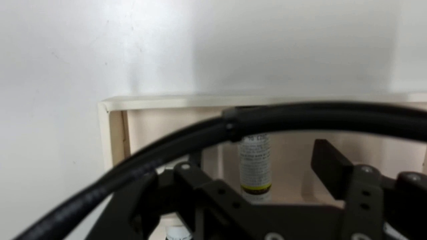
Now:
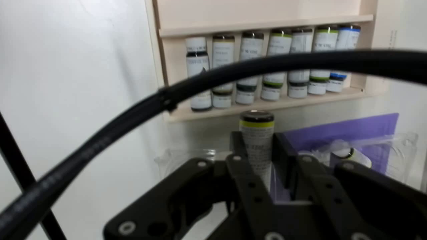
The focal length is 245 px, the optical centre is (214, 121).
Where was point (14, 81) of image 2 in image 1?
out of view
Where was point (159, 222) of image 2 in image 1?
on the gripper
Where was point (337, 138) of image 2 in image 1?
out of view
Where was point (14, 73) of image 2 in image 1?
out of view
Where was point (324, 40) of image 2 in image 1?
hidden
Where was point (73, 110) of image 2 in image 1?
out of view
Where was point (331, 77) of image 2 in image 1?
out of view
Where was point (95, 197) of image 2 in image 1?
out of view
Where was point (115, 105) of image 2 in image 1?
out of view
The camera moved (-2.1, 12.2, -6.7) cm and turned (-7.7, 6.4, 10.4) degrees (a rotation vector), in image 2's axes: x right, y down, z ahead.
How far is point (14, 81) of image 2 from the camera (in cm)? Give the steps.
In image 1: out of view, so can't triangulate
Estimated depth ~ 24.5 cm
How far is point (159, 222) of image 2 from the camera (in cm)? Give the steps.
In image 1: it moves with the camera, so can't triangulate
Estimated depth ~ 8.5 cm
